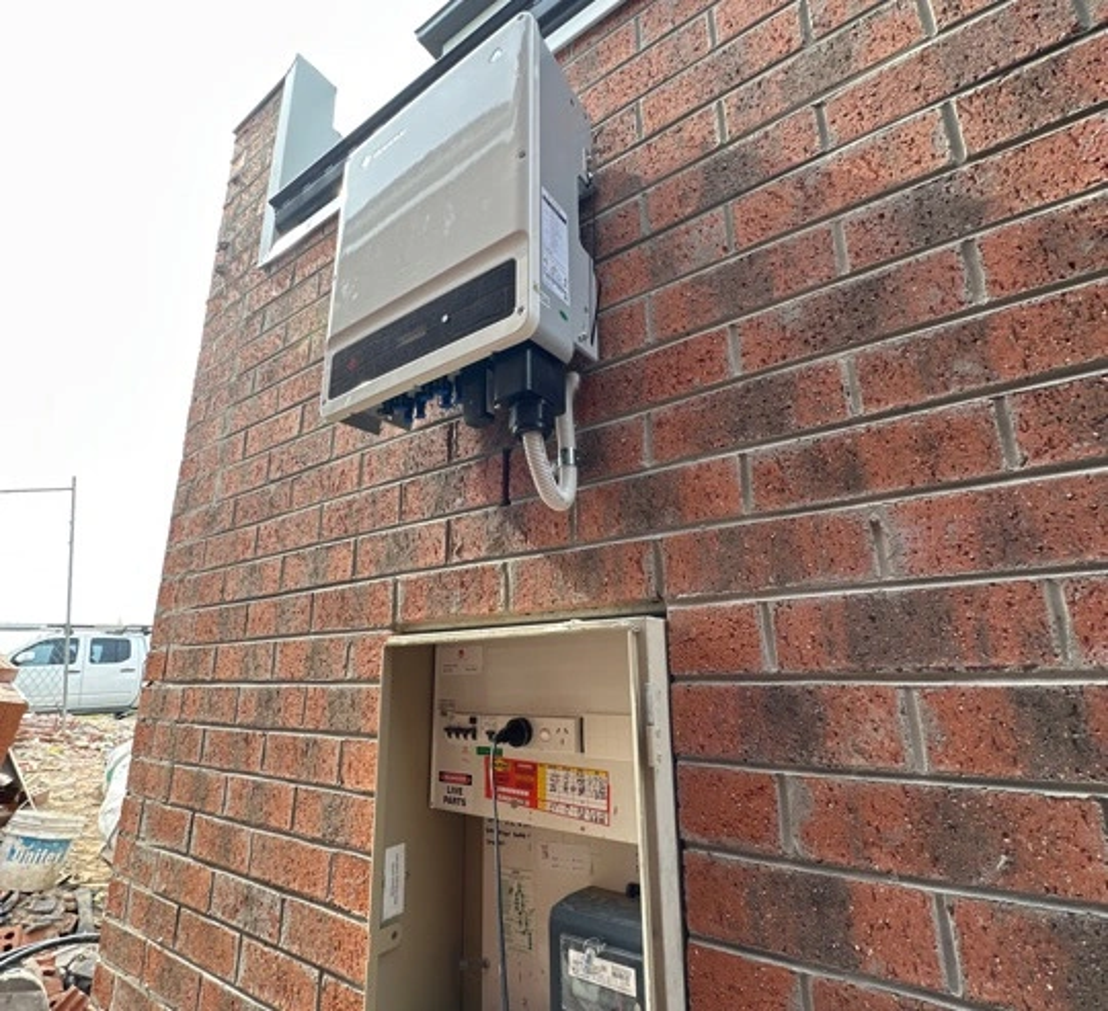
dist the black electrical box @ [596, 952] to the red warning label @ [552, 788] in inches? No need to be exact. 7 inches
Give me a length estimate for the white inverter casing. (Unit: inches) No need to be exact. 19 inches
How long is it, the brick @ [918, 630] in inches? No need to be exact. 9 inches
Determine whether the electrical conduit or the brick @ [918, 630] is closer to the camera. the brick
